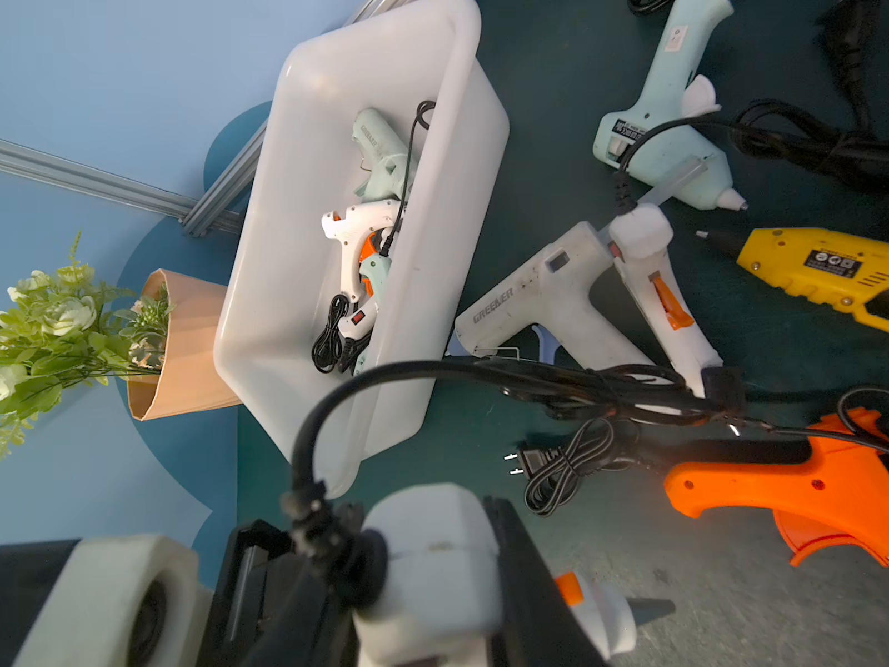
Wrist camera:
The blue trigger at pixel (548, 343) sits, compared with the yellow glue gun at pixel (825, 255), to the left in the photo.
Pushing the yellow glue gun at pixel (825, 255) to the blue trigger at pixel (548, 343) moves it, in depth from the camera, farther
